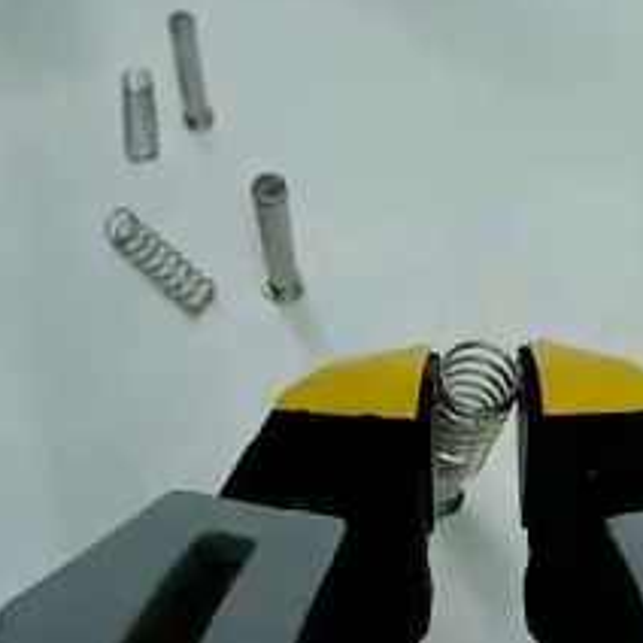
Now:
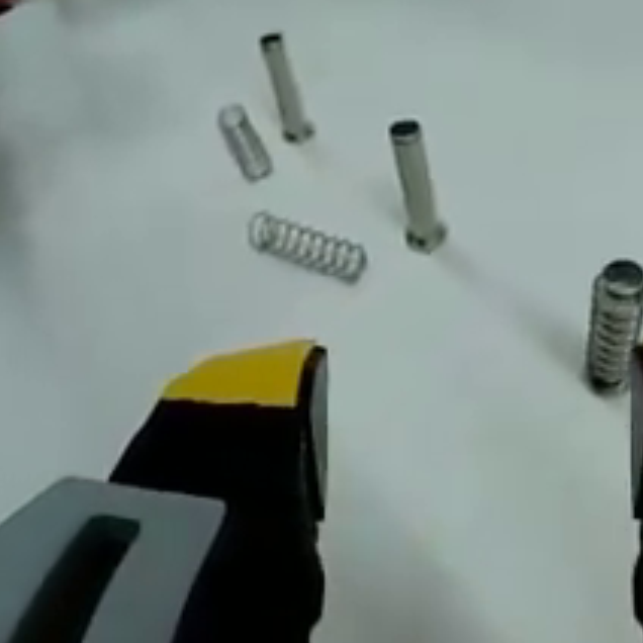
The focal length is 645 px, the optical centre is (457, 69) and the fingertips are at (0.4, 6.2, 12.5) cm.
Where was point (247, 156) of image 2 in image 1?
[136, 131]
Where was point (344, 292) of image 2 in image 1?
[184, 323]
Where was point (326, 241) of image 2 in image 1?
[179, 262]
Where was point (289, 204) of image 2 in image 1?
[157, 207]
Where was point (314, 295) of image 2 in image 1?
[157, 315]
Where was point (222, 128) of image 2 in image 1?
[124, 91]
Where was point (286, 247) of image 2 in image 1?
[139, 252]
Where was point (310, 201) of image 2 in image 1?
[183, 206]
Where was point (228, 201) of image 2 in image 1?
[105, 179]
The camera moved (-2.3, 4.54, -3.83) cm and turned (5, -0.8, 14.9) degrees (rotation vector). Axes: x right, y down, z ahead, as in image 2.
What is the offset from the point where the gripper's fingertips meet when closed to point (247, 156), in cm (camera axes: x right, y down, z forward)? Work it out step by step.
In image 1: (136, 131)
Lens distortion: too large to triangulate
Depth by eye ≈ 30.0 cm
Right of the camera ≈ -10.3 cm
Down from the camera ≈ 4.2 cm
From the fingertips = (right, down, depth) − fingertips = (-10.3, 4.2, 30.0) − (0.4, 6.2, 12.5) = (-10.7, -2.0, 17.5) cm
Between the fingers? no
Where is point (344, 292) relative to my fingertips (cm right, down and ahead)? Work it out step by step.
In image 1: (184, 323)
Lens distortion: too large to triangulate
Depth by eye ≈ 23.5 cm
Right of the camera ≈ -4.4 cm
Down from the camera ≈ 8.6 cm
From the fingertips = (right, down, depth) − fingertips = (-4.4, 8.6, 23.5) − (0.4, 6.2, 12.5) = (-4.8, 2.4, 11.0) cm
Between the fingers? no
